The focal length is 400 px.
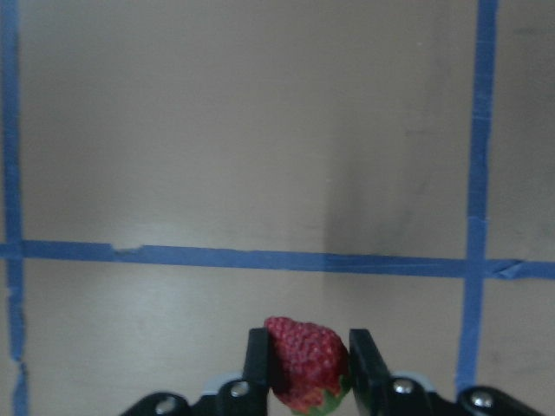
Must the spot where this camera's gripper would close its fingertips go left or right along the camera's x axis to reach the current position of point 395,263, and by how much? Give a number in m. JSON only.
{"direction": "right", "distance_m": 0.049}

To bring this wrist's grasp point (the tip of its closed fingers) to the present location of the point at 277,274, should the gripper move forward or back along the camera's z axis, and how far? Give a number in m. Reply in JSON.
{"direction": "forward", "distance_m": 0.053}

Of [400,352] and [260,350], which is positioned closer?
[260,350]

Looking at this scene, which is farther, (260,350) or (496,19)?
(496,19)

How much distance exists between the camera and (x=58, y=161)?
0.21 metres

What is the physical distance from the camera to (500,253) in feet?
0.68

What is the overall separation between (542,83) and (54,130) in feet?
0.82

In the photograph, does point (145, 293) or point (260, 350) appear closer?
point (260, 350)

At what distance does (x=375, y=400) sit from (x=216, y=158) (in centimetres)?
13.7

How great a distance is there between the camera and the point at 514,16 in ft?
0.65

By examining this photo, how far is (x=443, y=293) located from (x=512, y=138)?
0.09 metres

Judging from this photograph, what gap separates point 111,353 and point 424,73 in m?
0.22

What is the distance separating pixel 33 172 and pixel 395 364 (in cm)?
21.8

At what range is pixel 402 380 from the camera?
4.50 inches

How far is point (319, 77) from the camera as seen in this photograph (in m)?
0.20

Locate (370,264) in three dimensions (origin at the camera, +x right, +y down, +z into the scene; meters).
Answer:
(0.048, 0.029, 0.210)

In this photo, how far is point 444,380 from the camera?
21.4 centimetres

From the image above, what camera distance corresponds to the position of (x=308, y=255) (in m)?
0.21

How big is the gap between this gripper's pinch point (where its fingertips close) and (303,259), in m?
0.06

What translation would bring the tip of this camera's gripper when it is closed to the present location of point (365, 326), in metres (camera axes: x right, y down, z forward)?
(0.034, 0.004, 0.053)

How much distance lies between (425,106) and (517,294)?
10.9cm

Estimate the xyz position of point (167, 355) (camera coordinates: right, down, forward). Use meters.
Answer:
(-0.060, 0.080, 0.219)

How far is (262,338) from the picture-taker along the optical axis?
0.490ft

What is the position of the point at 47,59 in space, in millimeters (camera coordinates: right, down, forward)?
(-120, -78, 208)

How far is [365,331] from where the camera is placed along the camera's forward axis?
154 mm
